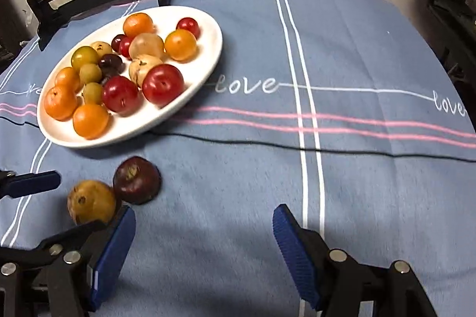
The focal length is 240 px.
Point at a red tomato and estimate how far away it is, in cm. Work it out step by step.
Location: (164, 83)
Edge pixels: (145, 97), (179, 71)
Span in the image = √((179 − 145)² + (97 − 71)²) = 43 px
Actual span ≈ 4.0 cm
Depth = focal length × actual span ÷ span in the image = 240 × 4.0 ÷ 43 = 22.3 cm
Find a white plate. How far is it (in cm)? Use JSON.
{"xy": [60, 133], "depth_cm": 24.1}
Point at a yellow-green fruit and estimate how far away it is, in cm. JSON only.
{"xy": [91, 201], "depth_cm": 17.3}
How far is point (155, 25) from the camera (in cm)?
32.3
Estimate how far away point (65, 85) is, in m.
0.269
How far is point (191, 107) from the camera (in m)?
0.236
